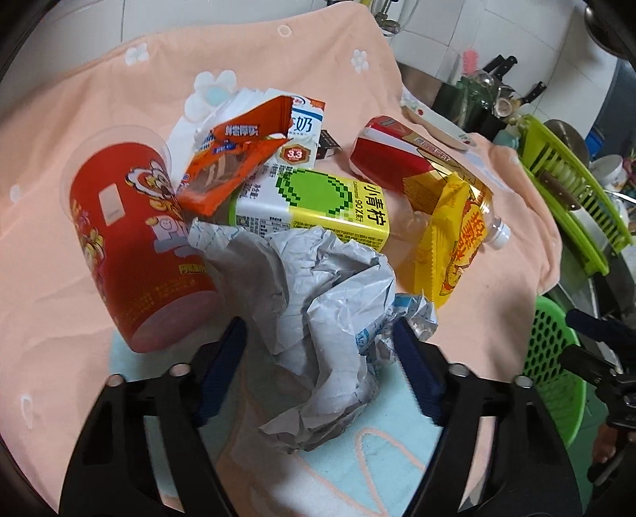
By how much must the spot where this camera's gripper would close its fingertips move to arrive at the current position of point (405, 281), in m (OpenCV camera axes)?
(0.063, -0.016, 0.043)

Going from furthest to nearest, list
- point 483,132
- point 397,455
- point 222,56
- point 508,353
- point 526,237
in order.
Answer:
point 483,132 → point 526,237 → point 222,56 → point 508,353 → point 397,455

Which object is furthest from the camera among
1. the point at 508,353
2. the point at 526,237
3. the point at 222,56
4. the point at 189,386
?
the point at 526,237

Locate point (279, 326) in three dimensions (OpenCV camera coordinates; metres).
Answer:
(-0.018, 0.031, 0.105)

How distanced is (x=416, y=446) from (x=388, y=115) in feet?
1.45

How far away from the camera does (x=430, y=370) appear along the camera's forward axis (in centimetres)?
7.4

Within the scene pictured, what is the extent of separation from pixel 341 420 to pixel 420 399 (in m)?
0.03

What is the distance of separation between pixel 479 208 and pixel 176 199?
222 millimetres

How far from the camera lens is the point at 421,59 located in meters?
0.45

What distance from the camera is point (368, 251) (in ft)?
0.43

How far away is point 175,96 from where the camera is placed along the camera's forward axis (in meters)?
0.22

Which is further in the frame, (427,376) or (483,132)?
(483,132)

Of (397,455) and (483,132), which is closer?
(397,455)

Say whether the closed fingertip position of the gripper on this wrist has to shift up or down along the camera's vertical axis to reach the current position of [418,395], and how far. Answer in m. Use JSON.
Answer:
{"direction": "down", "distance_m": 0.018}

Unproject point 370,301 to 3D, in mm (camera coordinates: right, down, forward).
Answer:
(26, 22, 122)

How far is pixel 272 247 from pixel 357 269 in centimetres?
4.6

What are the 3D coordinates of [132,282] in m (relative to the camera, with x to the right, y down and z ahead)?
(-0.076, 0.010, 0.078)

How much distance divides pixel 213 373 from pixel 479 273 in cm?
23.5

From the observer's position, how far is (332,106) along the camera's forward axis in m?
0.33

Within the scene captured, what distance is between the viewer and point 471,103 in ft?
1.56

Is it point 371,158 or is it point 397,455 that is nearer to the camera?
point 397,455

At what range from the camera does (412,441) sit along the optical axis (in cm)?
10.9

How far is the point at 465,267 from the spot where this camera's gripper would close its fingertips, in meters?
0.12

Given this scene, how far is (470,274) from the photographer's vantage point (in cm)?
20.1

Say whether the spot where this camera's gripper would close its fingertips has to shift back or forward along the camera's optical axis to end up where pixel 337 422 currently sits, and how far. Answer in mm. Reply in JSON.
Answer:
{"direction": "back", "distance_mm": 51}

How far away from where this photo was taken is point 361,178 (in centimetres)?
24.6

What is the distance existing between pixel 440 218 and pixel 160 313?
0.470 ft
